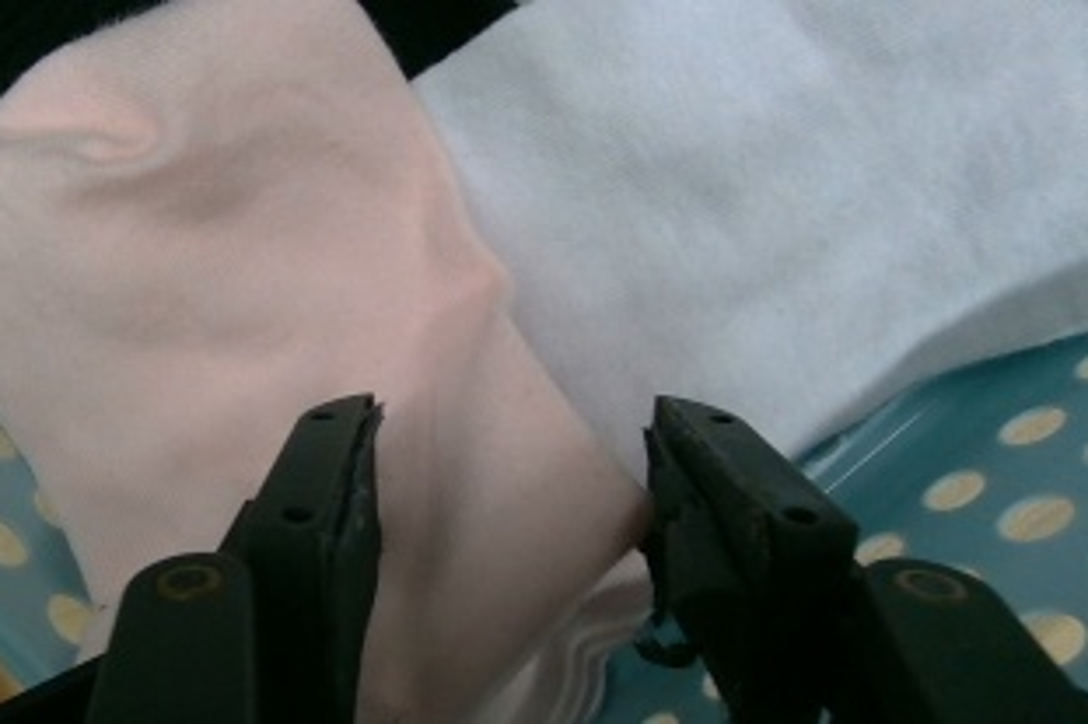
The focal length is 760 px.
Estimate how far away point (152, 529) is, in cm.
10.0
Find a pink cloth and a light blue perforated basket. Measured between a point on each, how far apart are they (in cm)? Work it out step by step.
Pink cloth: at (201, 264), depth ~ 11.2 cm
Light blue perforated basket: at (1009, 477), depth ~ 11.0 cm
Gap across the image ~ 12.3 cm
Depth gap = 11.2 - 11.0 = 0.2 cm
Total distance = sqrt(gap across the image**2 + depth gap**2) = sqrt(12.3**2 + 0.2**2) = 12.3 cm
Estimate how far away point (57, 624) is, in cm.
9.9
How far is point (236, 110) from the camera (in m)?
0.109
